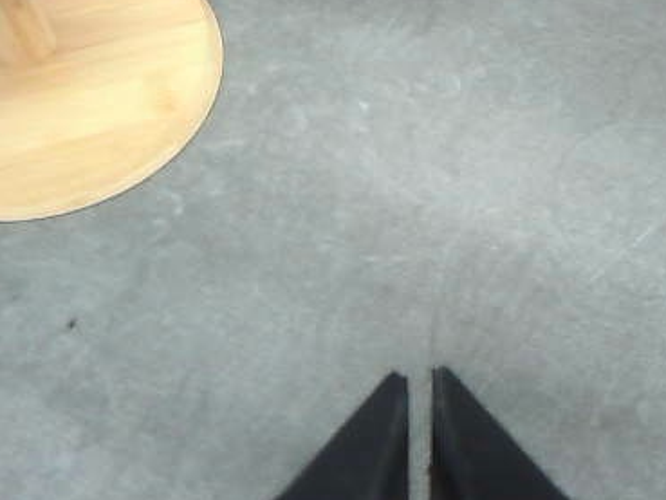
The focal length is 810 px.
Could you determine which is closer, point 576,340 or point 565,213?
point 576,340

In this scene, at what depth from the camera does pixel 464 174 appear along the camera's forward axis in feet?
1.097

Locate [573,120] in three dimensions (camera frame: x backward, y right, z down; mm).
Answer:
(-346, 104, -57)

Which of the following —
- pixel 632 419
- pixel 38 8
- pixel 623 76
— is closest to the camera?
pixel 632 419

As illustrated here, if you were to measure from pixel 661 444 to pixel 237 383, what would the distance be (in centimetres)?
15.2

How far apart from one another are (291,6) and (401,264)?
0.460 feet

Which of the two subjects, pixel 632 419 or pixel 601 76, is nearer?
pixel 632 419

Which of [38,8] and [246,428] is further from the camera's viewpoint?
[38,8]

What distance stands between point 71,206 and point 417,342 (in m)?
0.143

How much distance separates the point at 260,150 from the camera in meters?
0.342

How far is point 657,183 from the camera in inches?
13.01

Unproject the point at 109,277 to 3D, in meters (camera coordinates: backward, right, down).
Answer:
(-0.318, -0.083, 0.010)

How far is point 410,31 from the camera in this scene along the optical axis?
369 millimetres

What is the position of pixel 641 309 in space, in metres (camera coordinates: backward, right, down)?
(-0.306, 0.118, 0.023)

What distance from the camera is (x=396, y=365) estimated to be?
0.299 metres

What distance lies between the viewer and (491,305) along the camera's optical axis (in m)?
0.308

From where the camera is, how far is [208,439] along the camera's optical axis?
0.290m

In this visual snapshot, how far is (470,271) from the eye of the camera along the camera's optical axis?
315mm

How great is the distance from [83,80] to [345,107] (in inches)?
4.18

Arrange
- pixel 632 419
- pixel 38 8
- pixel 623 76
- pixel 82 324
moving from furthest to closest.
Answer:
pixel 623 76 > pixel 38 8 > pixel 82 324 > pixel 632 419

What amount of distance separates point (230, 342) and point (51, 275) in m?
0.073

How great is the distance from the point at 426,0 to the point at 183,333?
19.1cm

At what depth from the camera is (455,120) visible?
347 millimetres
